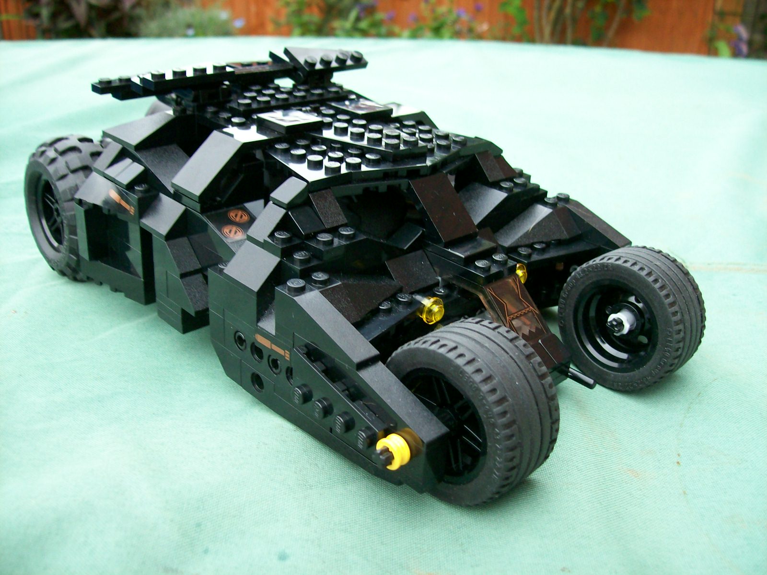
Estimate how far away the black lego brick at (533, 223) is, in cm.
27.5
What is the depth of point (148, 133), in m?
0.28
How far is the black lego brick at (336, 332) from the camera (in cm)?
20.4
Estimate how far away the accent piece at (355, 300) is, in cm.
22.2
